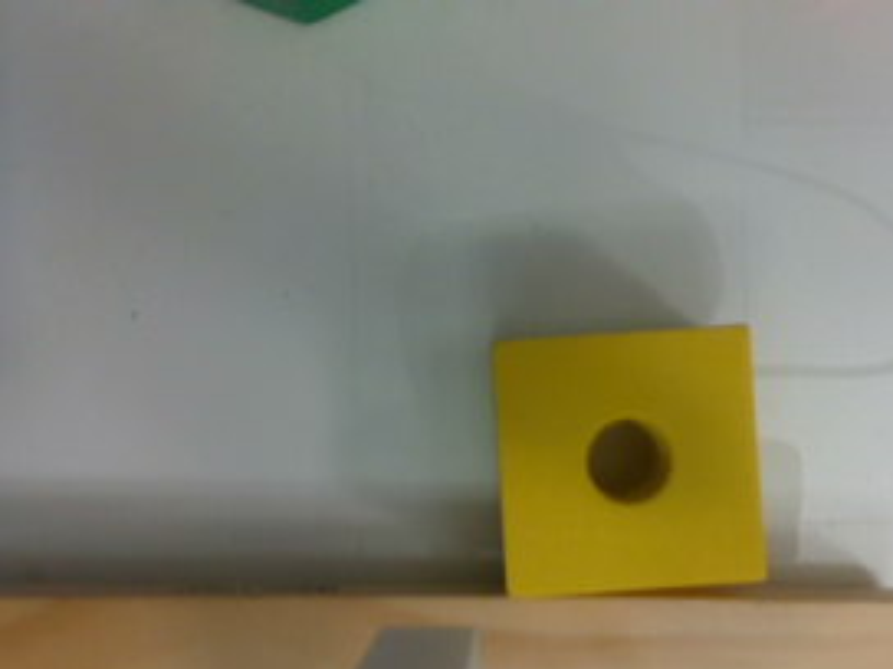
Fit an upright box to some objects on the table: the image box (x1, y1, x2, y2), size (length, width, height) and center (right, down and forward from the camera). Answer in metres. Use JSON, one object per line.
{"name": "yellow square block", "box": [492, 328, 765, 597], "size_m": [0.049, 0.049, 0.030], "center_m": [0.035, 0.025, 0.205]}

